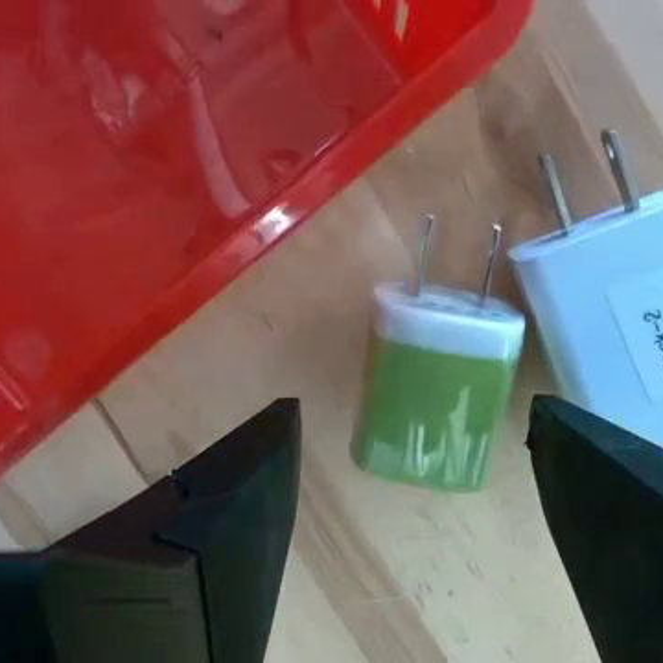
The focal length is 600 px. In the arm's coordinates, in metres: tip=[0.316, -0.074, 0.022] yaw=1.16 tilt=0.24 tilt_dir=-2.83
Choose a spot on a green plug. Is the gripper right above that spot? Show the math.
Green plug: at (433, 391)
Going straight down, the gripper lands at: (434, 412)
Gap right in the picture: about 0.000 m
Gap up in the picture: about 0.004 m
Picture right, in the arm's axes = (cos(yaw), sin(yaw)) = (cos(1.16), sin(1.16)) = (0.399, 0.917)
Picture up, in the arm's axes = (-sin(yaw), cos(yaw)) = (-0.917, 0.399)
Move = gap right * picture right + gap up * picture up = 0.000 * (0.399, 0.917) + 0.004 * (-0.917, 0.399) = (-0.004, 0.002) m
Goal = tip + move = (0.316, -0.074) + (-0.004, 0.002) = (0.312, -0.072) m
Distance to move = sqrt((-0.004)^2 + 0.002^2) = 0.004 m
Lined up (within 0.02 m)? 0.004 < 0.02, so yes
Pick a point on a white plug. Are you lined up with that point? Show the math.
White plug: at (651, 323)
Going straight down, the gripper lands at: (434, 412)
Gap right in the picture: about 0.041 m
Gap up in the picture: about 0.019 m
Picture right, in the arm's axes = (cos(yaw), sin(yaw)) = (cos(1.16), sin(1.16)) = (0.399, 0.917)
Picture up, in the arm's axes = (-sin(yaw), cos(yaw)) = (-0.917, 0.399)
Move = gap right * picture right + gap up * picture up = 0.041 * (0.399, 0.917) + 0.019 * (-0.917, 0.399) = (-0.001, 0.045) m
Goal = tip + move = (0.316, -0.074) + (-0.001, 0.045) = (0.315, -0.029) m
Distance to move = sqrt((-0.001)^2 + 0.045^2) = 0.045 m
Lined up (within 0.02 m)? 0.045 >= 0.02, so no
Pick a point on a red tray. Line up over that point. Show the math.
Red tray: at (61, 240)
Going straight down, the gripper lands at: (434, 412)
Gap right in the picture: about -0.091 m
Gap up in the picture: about 0.033 m
Picture right, in the arm's axes = (cos(yaw), sin(yaw)) = (cos(1.16), sin(1.16)) = (0.399, 0.917)
Picture up, in the arm's axes = (-sin(yaw), cos(yaw)) = (-0.917, 0.399)
Move = gap right * picture right + gap up * picture up = -0.091 * (0.399, 0.917) + 0.033 * (-0.917, 0.399) = (-0.067, -0.070) m
Goal = tip + move = (0.316, -0.074) + (-0.067, -0.070) = (0.249, -0.144) m
Distance to move = sqrt((-0.067)^2 + (-0.070)^2) = 0.097 m
Already lined up (within 0.02 m)? 0.097 >= 0.02, so no
